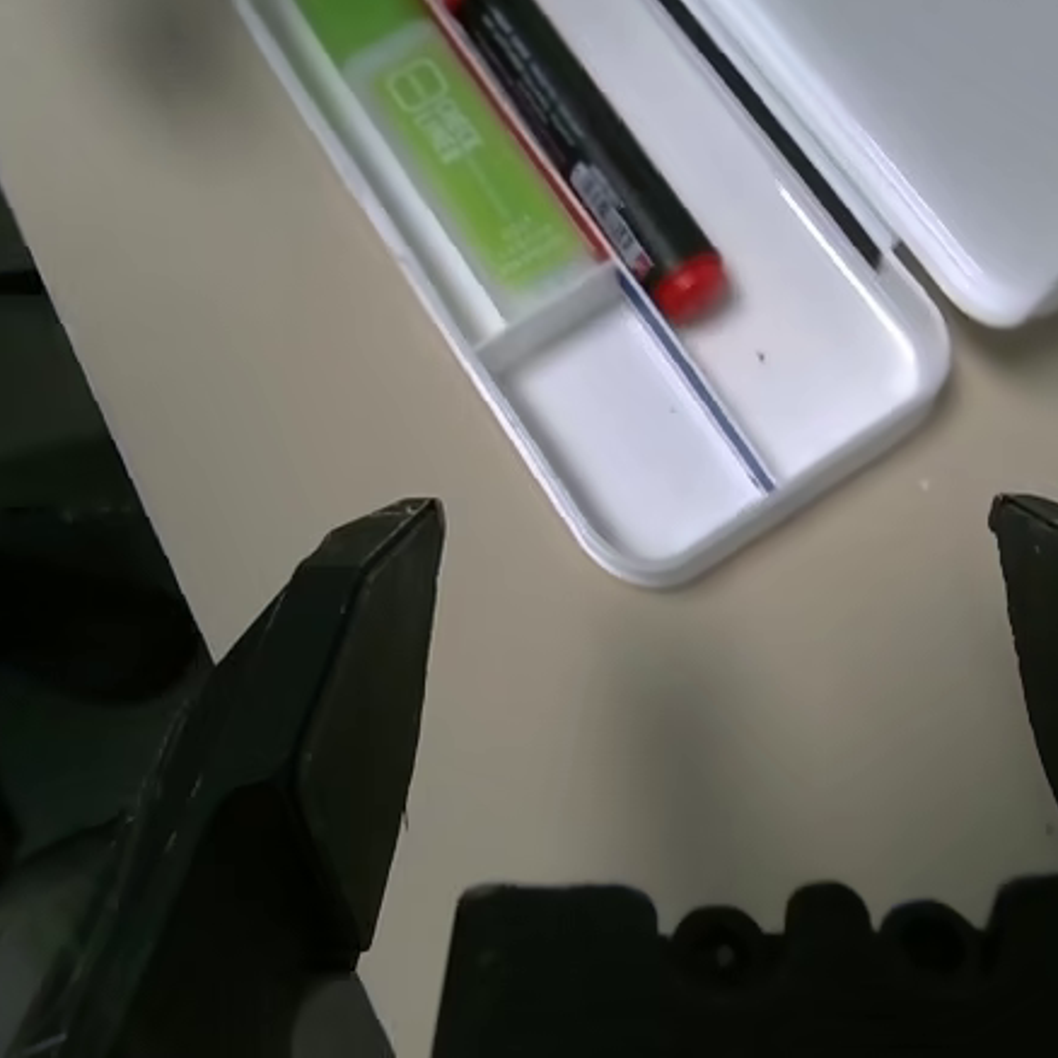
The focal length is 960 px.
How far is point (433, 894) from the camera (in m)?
0.185
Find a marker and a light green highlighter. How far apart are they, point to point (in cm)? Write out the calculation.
Marker: pixel (641, 213), depth ≈ 19.8 cm
Light green highlighter: pixel (491, 194), depth ≈ 20.5 cm
Offset in the image plane ≈ 3.3 cm
Depth offset = 20.5 - 19.8 = 0.7 cm
Total distance = sqrt(offset in the image plane^2 + depth offset^2) = sqrt(3.3^2 + 0.7^2) = 3.4 cm
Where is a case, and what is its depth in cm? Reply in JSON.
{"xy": [897, 97], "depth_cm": 18.4}
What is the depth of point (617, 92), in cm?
22.1
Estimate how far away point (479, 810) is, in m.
0.188
